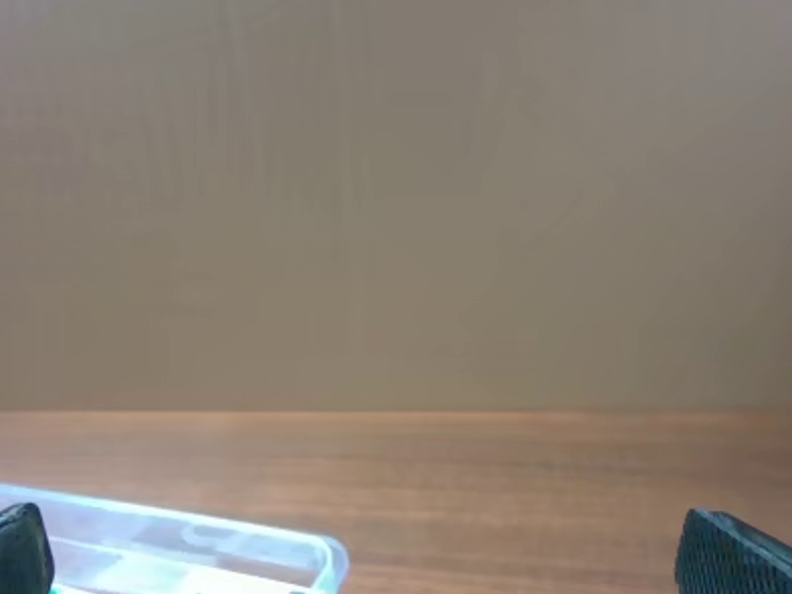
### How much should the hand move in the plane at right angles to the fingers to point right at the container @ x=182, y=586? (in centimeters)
Left: 10.8 cm, down: 21.3 cm.

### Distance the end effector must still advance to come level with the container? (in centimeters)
18.0 cm.

